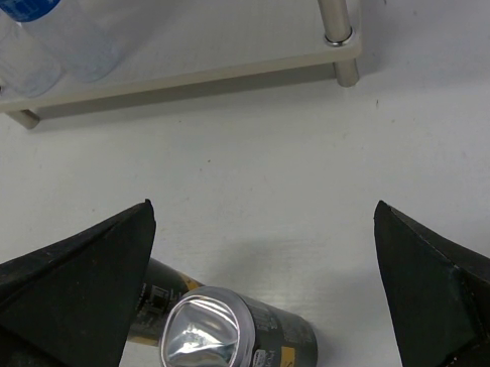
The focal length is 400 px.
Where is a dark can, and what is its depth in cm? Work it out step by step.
Location: (165, 283)
Edge pixels: (140, 343), (177, 270)
Size in the image = √((177 - 140)² + (343 - 270)²) = 82 px
True size ≈ 5.4 cm
Depth = focal length · true size / size in the image = 400 · 5.4 / 82 = 26.3 cm
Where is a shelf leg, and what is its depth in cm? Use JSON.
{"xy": [334, 6], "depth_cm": 34.9}
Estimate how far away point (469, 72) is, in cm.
40.3
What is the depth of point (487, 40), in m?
0.415
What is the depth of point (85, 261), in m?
0.098
